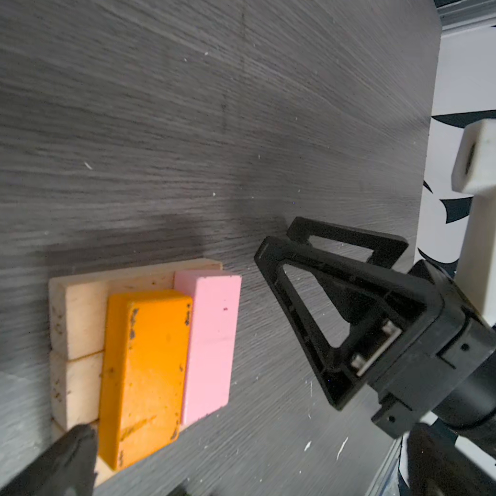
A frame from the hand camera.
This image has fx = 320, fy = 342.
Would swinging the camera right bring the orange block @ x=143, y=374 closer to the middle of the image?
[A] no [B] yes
A
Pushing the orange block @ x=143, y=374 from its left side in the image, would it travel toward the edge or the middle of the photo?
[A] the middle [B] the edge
A
